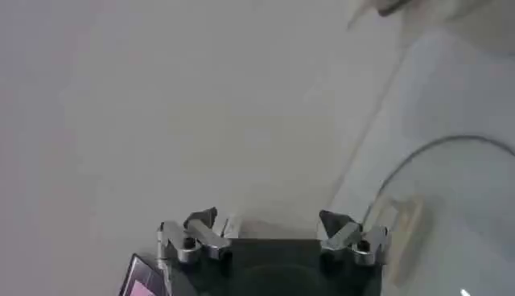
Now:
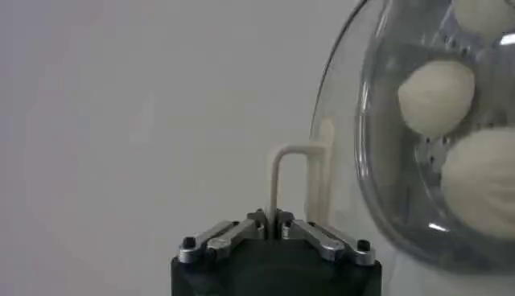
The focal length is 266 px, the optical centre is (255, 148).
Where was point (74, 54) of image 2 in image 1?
out of view
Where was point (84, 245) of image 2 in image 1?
[89, 79]
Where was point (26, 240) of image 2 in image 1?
[41, 65]
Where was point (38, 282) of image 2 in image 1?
[47, 105]
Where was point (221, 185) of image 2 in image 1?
[216, 44]
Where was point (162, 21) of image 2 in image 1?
out of view
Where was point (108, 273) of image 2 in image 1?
[105, 108]
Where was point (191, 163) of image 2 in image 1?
[193, 18]
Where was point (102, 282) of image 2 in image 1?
[99, 116]
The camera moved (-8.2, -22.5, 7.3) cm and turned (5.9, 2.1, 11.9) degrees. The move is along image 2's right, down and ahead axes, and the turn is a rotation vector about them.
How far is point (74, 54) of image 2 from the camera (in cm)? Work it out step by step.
Match in image 1: out of view, so can't triangulate
Depth by eye ≈ 51.4 cm
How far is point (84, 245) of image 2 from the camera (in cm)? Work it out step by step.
Match in image 1: (89, 79)
Lens distortion: small
Without the rotation = (89, 79) rotated by (-5.9, -2.1, -11.9) degrees = (70, 143)
Shift in y = 143 - 245 = -102 px
Pixels from centre = 143 - 148 = -5 px
Depth = (focal length × move down - pixels from centre × move ahead) / shift = (266 × (-22.5) - (-5) × 7.3) / (-102) = (-5985 - (-36.5)) / (-102) = -5948.5 / (-102) = 58.3 cm
